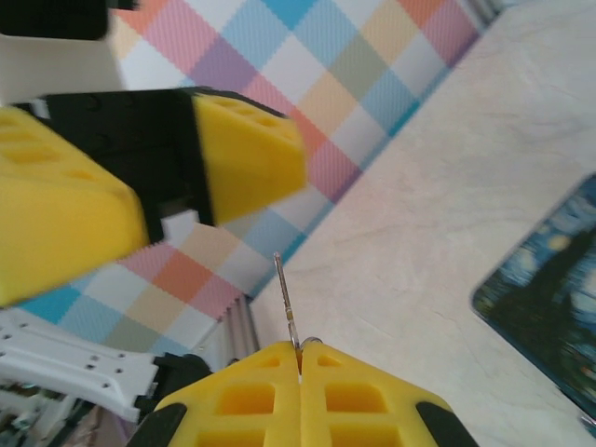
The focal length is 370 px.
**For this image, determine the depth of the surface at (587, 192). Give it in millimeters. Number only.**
237

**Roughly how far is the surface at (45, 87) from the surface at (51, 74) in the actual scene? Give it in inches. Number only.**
0.2

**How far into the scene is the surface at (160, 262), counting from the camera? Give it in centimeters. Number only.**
70.3

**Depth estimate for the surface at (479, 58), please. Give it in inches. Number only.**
23.8

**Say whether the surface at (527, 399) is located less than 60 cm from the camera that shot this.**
yes

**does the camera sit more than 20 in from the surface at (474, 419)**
no

